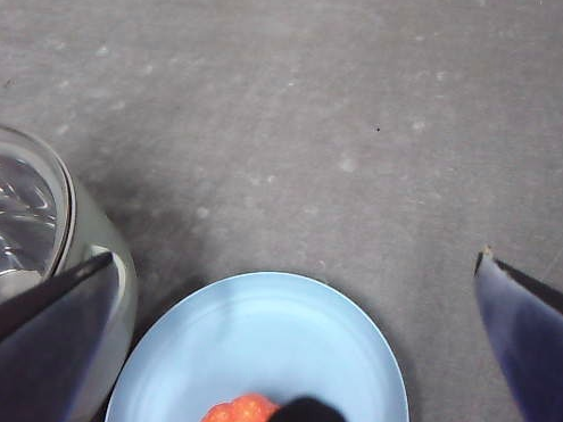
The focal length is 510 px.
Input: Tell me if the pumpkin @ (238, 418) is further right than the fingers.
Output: No.
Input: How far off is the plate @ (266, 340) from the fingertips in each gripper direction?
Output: 2.3 cm to the left; 19.2 cm down; 20.1 cm forward.
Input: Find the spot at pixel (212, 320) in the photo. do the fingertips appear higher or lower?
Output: Higher.
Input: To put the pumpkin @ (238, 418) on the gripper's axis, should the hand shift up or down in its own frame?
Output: Down.
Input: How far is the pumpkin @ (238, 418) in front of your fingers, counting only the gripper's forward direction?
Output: 11.4 cm.
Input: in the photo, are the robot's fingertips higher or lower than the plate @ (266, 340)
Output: Higher.
